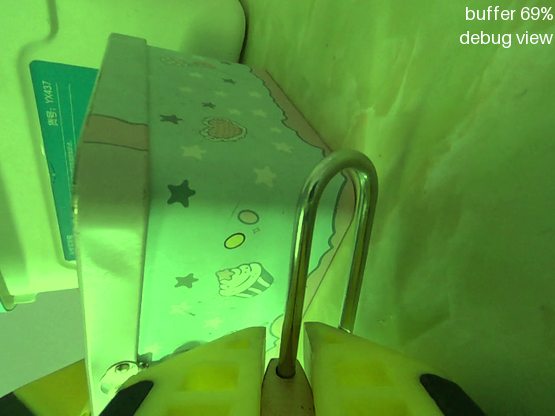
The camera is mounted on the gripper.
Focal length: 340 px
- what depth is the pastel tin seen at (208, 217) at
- around 8.4 centimetres
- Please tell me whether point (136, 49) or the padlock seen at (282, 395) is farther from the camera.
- point (136, 49)
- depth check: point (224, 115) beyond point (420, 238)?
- yes
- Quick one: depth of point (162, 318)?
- around 10.5 centimetres
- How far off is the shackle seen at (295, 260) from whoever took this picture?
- around 7.1 centimetres
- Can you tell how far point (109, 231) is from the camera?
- around 7.7 centimetres
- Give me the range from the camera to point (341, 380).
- around 6.7 centimetres
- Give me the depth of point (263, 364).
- around 7.6 centimetres
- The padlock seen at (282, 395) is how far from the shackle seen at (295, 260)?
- around 2.9 centimetres
